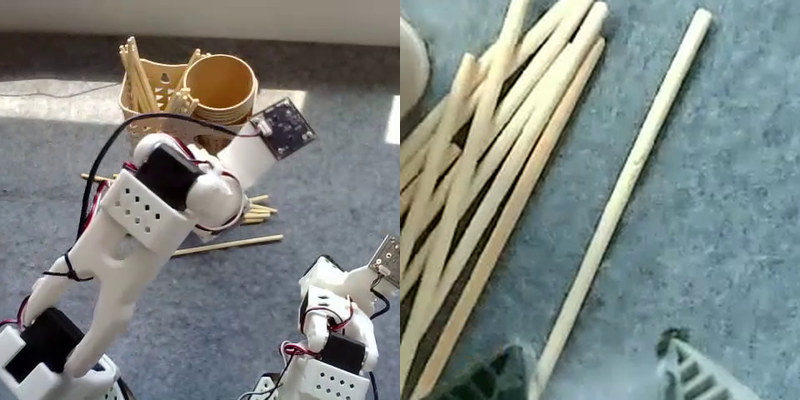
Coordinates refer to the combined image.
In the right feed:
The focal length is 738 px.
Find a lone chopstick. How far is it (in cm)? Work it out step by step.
Position in the image: (627, 189)
Opposite edges: (537, 380), (705, 9)
Size in pixels = sqrt((705 - 537)^2 + (380 - 9)^2) = 407 px
Actual size ≈ 13.4 cm
Distance from the camera = focal length * actual size / size in pixels = 738 * 13.4 / 407 = 24.3 cm
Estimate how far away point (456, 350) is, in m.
0.261
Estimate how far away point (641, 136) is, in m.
0.240
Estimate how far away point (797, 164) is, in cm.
23.9
